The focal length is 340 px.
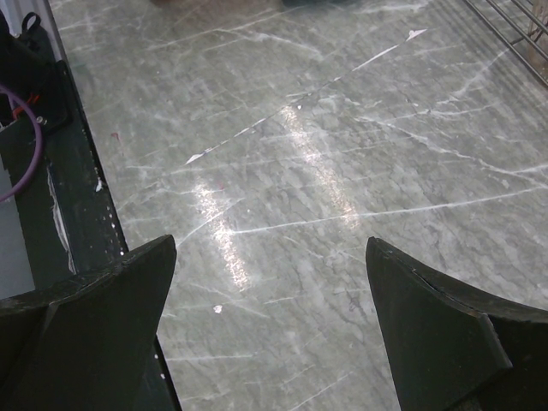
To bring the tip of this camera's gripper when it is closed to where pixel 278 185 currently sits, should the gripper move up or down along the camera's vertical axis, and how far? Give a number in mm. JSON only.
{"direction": "up", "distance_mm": 39}

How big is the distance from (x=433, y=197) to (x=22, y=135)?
53.6cm

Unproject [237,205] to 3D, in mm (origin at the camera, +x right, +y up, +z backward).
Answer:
(-48, -1, -378)

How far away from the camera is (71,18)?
20.67 inches

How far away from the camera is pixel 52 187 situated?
432mm

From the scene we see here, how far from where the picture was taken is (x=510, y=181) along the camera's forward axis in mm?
328

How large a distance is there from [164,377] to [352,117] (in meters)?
0.341

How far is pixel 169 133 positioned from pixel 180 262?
165mm

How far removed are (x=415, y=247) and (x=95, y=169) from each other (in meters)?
0.394

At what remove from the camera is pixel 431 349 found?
0.084 m

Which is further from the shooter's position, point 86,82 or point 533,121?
point 86,82

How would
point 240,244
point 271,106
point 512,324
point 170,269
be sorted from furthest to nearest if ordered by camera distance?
point 271,106, point 240,244, point 170,269, point 512,324

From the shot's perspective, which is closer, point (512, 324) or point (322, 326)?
point (512, 324)

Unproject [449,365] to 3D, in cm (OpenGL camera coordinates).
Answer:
(3.8, -3.6, -7.5)

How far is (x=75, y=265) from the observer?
1.297ft

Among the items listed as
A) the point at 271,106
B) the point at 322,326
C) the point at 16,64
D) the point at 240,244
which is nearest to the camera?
the point at 322,326

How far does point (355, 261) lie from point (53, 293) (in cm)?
28.7

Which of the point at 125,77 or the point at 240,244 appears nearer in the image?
the point at 240,244

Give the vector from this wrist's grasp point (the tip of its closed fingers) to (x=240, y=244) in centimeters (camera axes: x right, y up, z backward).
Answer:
(-3.8, -2.5, -21.5)

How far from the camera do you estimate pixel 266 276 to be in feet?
1.145

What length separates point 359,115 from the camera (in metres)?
0.379

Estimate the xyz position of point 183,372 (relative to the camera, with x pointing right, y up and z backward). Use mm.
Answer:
(-98, -170, -339)

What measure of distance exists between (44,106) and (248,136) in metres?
0.308

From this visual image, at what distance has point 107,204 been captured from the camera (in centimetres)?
41.2

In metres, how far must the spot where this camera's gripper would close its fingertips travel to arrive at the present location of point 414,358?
0.074

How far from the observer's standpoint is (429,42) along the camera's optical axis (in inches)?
15.26

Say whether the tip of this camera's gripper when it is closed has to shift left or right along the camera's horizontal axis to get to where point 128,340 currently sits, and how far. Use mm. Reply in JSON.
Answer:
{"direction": "left", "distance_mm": 43}
